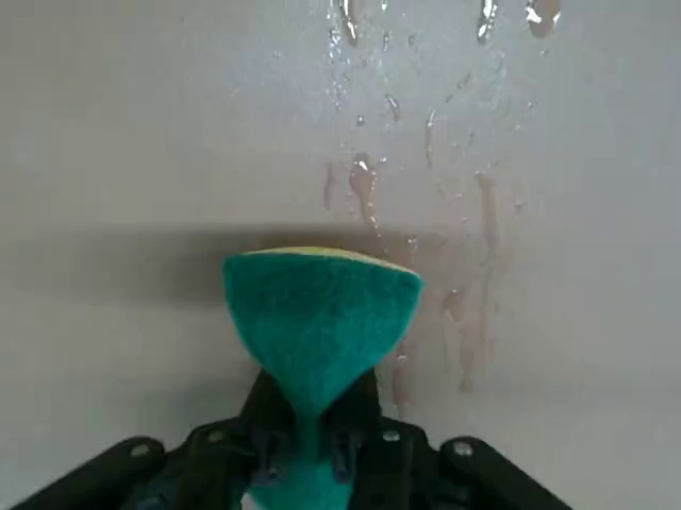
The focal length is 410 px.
1. Is it more than 0.1 meters from the camera to the spot at (310, 228)?
Yes.
2. What's the camera depth reading for the spot at (30, 302), in m? Tell me briefly.
The depth is 0.163 meters.
3. Give the depth of the spot at (418, 83) relative to the camera. Give it in m. Tell me briefly.
The spot at (418, 83) sits about 0.145 meters away.
4. what is distance between the spot at (0, 197) and the spot at (535, 287)
Give it in m. Tell me briefly.
~0.208 meters
